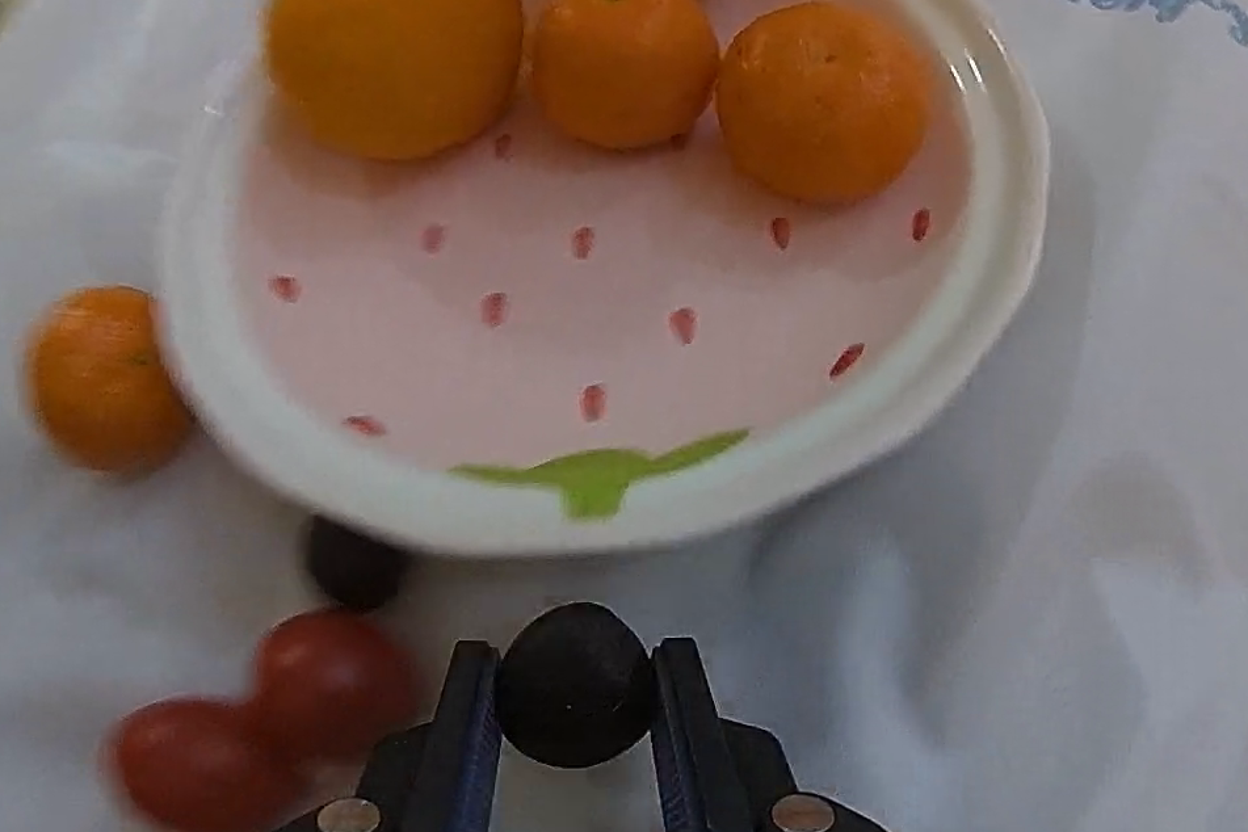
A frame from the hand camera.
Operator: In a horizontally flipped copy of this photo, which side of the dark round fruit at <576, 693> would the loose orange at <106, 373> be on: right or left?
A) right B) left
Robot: A
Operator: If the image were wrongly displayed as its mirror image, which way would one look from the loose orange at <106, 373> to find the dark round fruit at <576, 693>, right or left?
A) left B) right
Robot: A
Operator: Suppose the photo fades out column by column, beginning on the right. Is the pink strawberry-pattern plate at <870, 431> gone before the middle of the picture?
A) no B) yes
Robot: B
